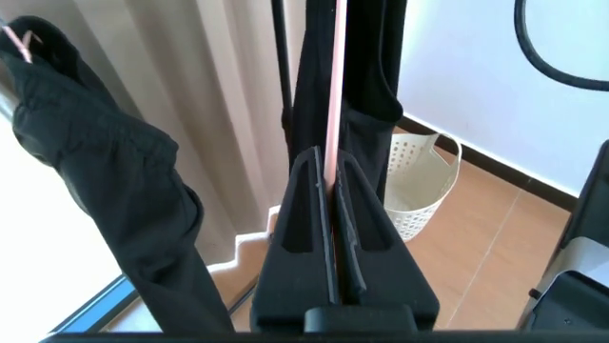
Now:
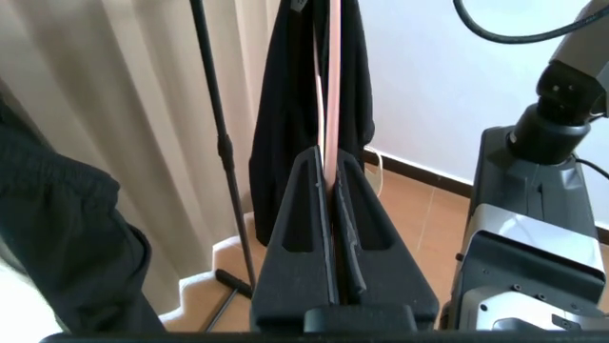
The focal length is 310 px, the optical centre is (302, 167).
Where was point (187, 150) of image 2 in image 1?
[258, 114]
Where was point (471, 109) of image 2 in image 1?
[592, 105]
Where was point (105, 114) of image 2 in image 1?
[184, 72]
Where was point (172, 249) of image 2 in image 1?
[233, 206]
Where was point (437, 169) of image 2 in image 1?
[528, 169]
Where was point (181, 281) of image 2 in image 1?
[238, 236]
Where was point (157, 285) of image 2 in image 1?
[215, 237]
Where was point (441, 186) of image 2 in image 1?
[529, 189]
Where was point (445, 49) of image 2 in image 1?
[574, 26]
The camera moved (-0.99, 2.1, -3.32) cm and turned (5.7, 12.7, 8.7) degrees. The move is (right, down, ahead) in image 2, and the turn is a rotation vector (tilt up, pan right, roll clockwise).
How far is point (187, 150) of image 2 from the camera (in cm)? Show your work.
Same point in image 1: (258, 114)
Lens distortion: small
With the camera's turn undone = (258, 114) rotated by (-5.7, -12.7, -8.7) degrees = (180, 156)
Disparity in x = 180 − 187 = -7 px, too small to triangulate
Depth by eye ≈ 91.9 cm
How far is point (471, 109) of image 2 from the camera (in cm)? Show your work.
Same point in image 1: (592, 105)
Lens distortion: small
With the camera's turn undone = (592, 105) rotated by (-5.7, -12.7, -8.7) degrees = (472, 112)
Disparity in y = 112 − 109 = 3 px, too small to triangulate
Depth by eye ≈ 127.6 cm
